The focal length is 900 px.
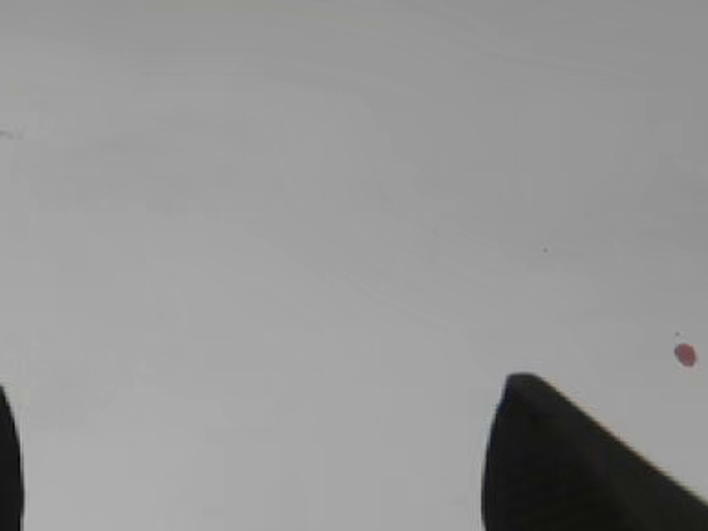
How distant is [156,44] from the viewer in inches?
19.10

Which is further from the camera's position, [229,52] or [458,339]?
[229,52]

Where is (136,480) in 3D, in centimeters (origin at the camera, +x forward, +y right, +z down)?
(33.9, -8.3, 8.3)

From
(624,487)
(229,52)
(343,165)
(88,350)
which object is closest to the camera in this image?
(624,487)

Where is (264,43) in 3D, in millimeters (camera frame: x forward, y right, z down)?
(490, -49, -122)

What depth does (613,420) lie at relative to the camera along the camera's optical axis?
0.37m

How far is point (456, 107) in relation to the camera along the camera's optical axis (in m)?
0.47

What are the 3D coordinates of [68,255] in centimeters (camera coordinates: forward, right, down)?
(39.9, -13.0, -0.5)

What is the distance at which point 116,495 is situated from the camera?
335mm

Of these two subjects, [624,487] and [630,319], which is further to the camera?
[630,319]

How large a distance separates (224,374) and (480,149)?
0.17 metres

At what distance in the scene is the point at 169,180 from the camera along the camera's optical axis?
16.87 inches

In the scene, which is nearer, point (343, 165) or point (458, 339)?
point (458, 339)

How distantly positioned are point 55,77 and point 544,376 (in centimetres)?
29.1

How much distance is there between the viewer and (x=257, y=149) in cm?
44.3

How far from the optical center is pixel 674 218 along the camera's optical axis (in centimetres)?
43.0

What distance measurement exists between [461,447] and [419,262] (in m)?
0.09

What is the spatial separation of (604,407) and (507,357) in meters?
0.04

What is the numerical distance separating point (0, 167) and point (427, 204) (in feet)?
0.68

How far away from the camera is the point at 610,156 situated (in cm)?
45.1

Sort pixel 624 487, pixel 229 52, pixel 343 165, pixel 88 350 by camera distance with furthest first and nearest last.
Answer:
pixel 229 52, pixel 343 165, pixel 88 350, pixel 624 487

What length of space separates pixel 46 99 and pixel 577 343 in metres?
0.29

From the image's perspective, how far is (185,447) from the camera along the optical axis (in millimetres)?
348
